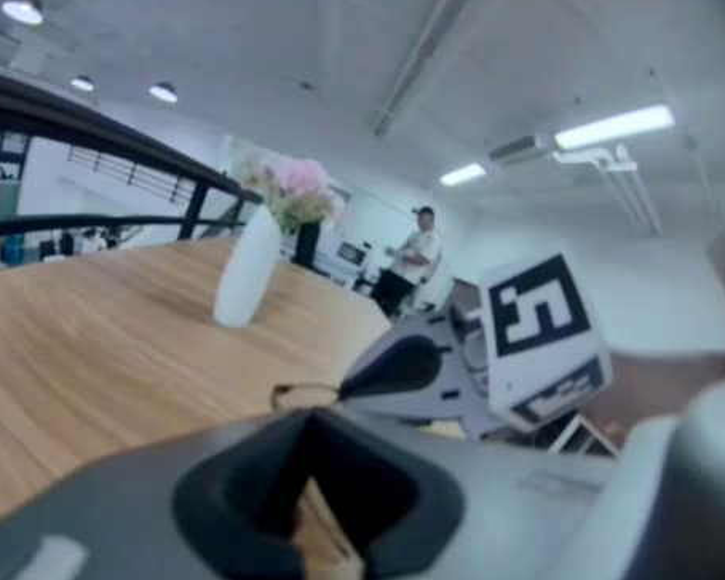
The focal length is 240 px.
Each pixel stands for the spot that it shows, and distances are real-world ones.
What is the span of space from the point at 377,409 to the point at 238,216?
5074mm

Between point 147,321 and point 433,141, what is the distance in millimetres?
5073

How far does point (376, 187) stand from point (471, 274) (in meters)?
2.702

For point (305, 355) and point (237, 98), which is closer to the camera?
point (305, 355)

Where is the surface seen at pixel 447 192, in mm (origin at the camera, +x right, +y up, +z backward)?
(2033, 2222, -5410)

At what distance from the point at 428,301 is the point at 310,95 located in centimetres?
502.5

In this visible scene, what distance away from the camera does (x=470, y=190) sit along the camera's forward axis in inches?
201.36

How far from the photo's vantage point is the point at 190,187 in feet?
12.576

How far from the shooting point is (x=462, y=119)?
125.46 inches

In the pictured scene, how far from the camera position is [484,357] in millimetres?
148

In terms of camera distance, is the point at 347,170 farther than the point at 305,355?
Yes

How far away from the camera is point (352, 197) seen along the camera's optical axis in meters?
4.978

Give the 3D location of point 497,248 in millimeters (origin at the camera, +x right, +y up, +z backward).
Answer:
(2689, 802, -4638)

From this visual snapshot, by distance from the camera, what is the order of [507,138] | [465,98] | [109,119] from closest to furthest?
[109,119]
[465,98]
[507,138]

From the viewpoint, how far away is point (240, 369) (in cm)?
27.3

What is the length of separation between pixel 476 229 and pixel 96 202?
850.1 cm

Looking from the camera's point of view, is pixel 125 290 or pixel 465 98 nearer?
pixel 125 290

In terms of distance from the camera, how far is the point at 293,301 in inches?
24.46

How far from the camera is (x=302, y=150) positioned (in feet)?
14.502

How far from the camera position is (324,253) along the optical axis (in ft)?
7.265

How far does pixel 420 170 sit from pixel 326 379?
5.690 metres

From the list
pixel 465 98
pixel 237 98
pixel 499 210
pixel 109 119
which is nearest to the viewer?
pixel 109 119

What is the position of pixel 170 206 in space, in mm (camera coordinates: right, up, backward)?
(-3857, 1766, -3760)
